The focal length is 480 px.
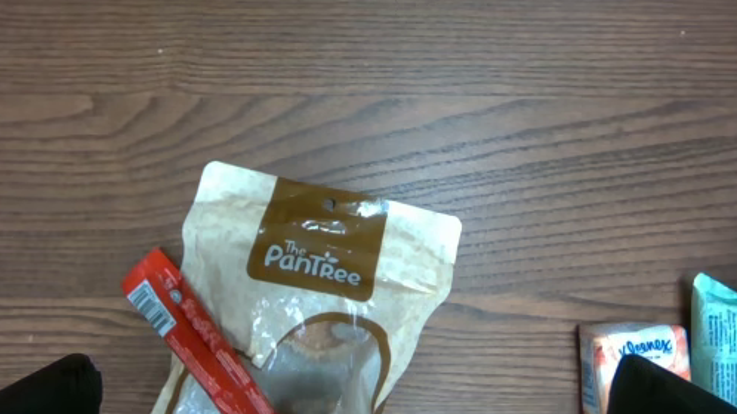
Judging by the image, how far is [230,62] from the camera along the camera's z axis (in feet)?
0.949

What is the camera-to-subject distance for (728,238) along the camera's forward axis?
30.1 cm

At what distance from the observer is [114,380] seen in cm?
27.1

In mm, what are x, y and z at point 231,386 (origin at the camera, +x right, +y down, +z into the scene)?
(-73, 95, 250)

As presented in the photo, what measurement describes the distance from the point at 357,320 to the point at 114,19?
232 mm

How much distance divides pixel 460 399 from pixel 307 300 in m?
0.112

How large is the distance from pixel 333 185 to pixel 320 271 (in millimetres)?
56

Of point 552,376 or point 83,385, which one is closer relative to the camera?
point 83,385

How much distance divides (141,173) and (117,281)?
65 millimetres

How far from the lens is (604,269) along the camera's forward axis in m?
0.295

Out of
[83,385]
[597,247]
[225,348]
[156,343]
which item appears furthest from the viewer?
[597,247]

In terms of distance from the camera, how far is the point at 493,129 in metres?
0.297

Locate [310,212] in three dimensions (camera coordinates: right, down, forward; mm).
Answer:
(-34, 3, 276)

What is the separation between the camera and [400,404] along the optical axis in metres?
0.281

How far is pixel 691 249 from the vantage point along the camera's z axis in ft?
0.982

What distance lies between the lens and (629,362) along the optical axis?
3.46 inches

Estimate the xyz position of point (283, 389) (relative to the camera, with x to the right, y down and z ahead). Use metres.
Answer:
(-0.046, 0.099, 0.256)

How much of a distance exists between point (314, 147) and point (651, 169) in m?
0.207

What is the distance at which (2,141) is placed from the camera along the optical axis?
277 mm

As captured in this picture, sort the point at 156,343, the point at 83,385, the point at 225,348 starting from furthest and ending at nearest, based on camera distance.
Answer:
the point at 156,343 > the point at 225,348 > the point at 83,385

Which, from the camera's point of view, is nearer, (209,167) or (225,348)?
(225,348)

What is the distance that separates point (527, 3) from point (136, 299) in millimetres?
293

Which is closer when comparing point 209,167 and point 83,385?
point 83,385
